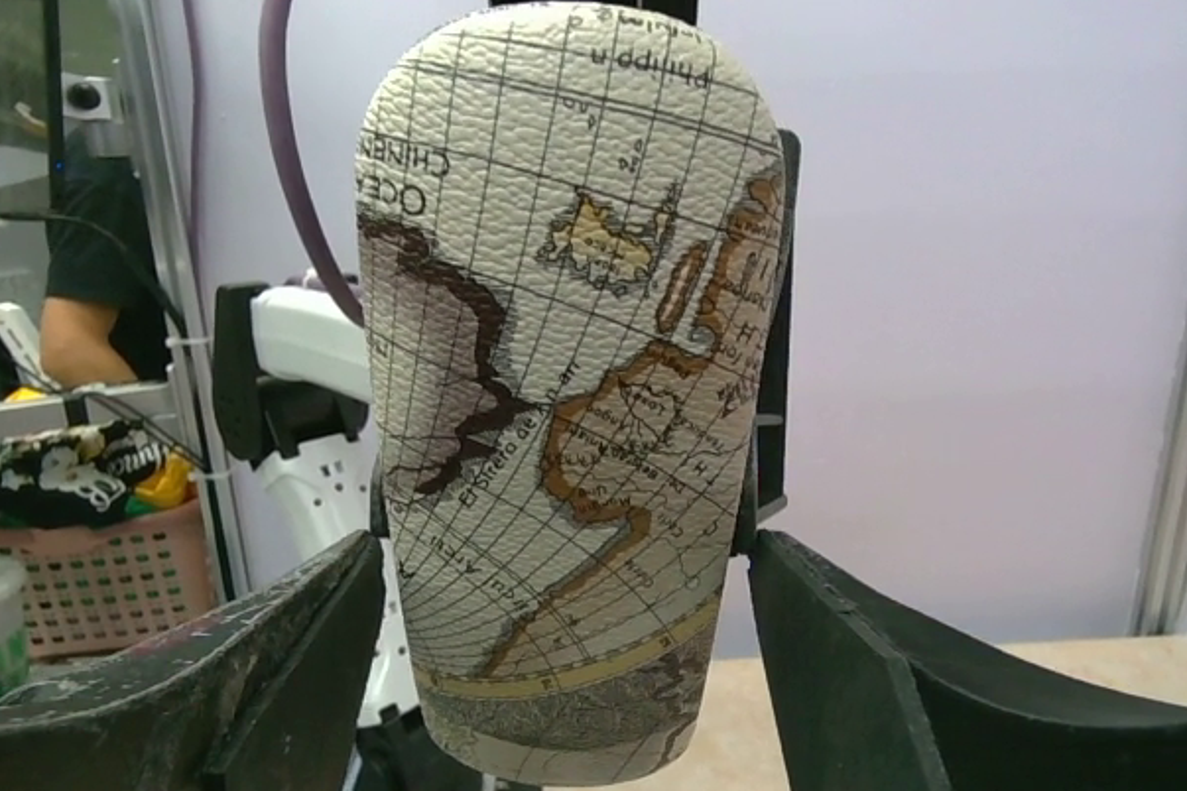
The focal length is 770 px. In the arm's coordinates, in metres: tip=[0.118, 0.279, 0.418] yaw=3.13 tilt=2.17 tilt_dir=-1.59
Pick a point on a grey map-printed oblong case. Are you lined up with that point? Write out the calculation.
Grey map-printed oblong case: at (573, 174)
Spot straight below the gripper: (574, 745)
Offset right in the image ≈ 0.000 m
Offset up in the image ≈ -0.033 m (measured in the arm's xy plane; from this camera angle, the point appears above the landing spot)
Image right, in the arm's axes = (cos(yaw), sin(yaw)) = (cos(3.13), sin(3.13)) = (-1.000, 0.012)
Image up, in the arm's axes = (-sin(yaw), cos(yaw)) = (-0.012, -1.000)
Move = offset right × image right + offset up × image up = 0.000 × (-1.000, 0.012) + (-0.033) × (-0.012, -1.000) = (0.000, 0.033) m
Goal = tip + move = (0.118, 0.279) + (0.000, 0.033) = (0.118, 0.312) m
Length of the move = √(0.000² + 0.033²) = 0.033 m
Lined up (within 0.02 m)? 0.033 ≥ 0.02, so no
